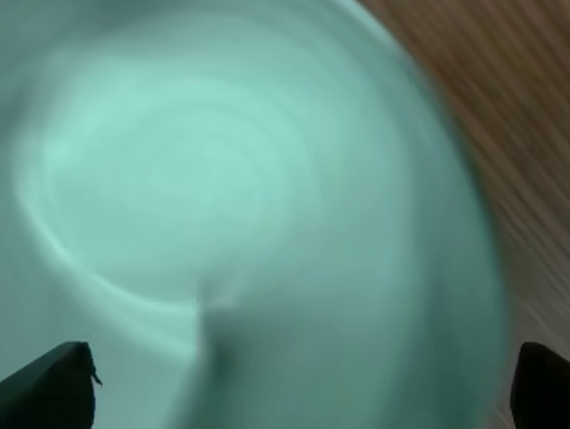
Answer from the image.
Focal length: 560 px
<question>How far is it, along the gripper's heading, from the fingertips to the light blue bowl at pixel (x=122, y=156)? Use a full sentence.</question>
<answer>Depth-wise, along the approach, the light blue bowl at pixel (x=122, y=156) lies in front of the fingers by 0.049m.</answer>
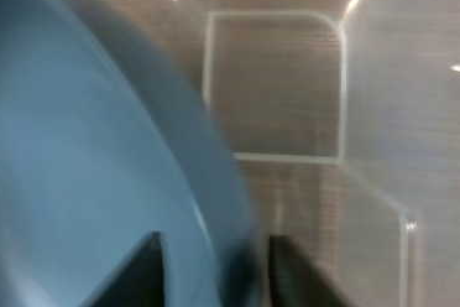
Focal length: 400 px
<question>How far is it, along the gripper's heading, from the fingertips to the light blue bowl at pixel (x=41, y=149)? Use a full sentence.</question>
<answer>Depth-wise, along the approach, the light blue bowl at pixel (x=41, y=149) lies in front of the fingers by 0.049m.</answer>
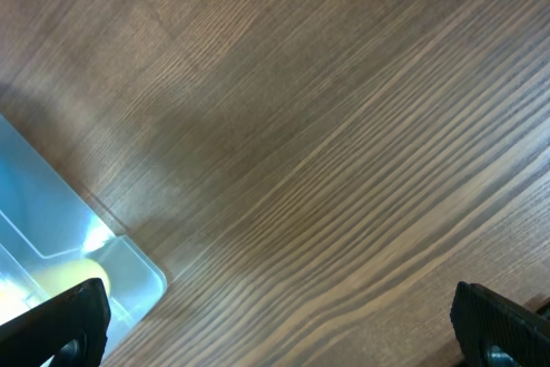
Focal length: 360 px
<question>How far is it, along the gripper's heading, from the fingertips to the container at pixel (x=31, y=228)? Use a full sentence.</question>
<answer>Depth-wise, along the approach, the container at pixel (x=31, y=228) lies in front of the fingers by 0.177m.</answer>
